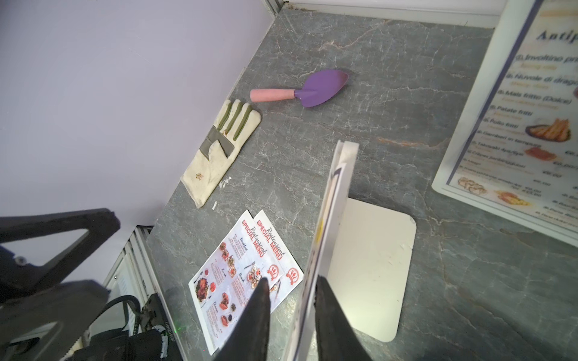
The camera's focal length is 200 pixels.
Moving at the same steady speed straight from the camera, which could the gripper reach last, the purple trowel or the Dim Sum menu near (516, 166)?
the purple trowel
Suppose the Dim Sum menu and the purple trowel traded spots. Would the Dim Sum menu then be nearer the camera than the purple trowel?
no
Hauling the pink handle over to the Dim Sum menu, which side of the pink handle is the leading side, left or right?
right
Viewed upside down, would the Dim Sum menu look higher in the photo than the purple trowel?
yes
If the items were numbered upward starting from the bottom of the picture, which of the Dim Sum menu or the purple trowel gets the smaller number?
the Dim Sum menu
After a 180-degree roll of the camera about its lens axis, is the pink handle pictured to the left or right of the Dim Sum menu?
right
